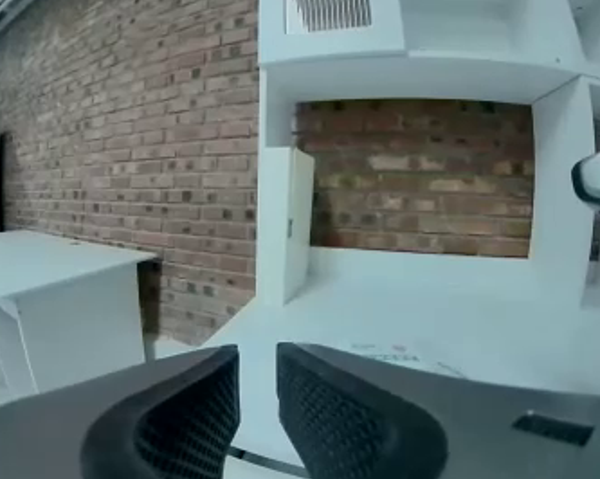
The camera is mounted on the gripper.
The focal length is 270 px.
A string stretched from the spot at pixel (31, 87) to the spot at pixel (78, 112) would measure 61.9 cm.
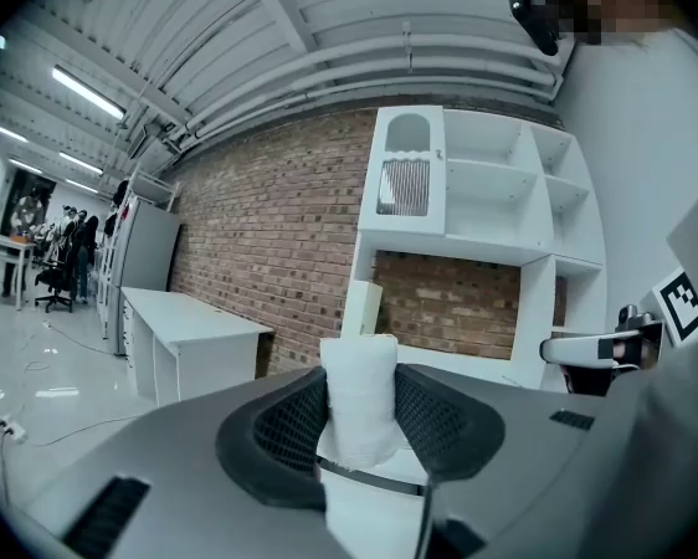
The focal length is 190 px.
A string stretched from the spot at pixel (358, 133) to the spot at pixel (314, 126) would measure 40.3 cm.
